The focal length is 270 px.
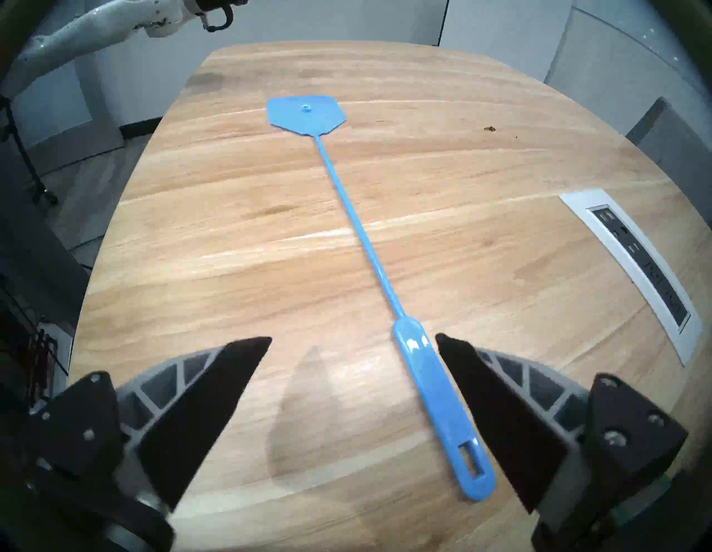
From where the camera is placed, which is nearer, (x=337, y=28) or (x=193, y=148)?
(x=193, y=148)

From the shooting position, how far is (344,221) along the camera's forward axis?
24.2 centimetres

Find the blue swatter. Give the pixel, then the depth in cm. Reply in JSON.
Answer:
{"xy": [370, 246], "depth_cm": 22.5}

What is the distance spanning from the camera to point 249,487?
122 mm

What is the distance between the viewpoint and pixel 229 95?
0.399m

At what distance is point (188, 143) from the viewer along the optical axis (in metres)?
0.304

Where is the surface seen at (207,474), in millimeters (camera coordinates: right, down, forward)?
(-77, 108, 122)

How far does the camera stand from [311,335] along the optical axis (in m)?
0.176

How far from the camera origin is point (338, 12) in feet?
4.982

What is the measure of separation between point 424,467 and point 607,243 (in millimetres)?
316

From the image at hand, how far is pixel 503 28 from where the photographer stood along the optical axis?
1.637 meters

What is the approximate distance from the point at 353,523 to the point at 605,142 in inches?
31.04

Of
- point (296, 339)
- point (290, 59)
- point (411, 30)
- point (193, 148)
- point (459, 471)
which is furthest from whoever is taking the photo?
point (411, 30)

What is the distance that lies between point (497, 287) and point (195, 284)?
234 mm

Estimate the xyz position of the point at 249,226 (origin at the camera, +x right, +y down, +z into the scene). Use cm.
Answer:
(-8.9, -3.7, 22.9)

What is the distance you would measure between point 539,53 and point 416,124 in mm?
2659

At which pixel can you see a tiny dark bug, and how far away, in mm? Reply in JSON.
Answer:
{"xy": [489, 128], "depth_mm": 404}

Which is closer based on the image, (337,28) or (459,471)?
(459,471)

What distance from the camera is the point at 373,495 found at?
0.125 meters
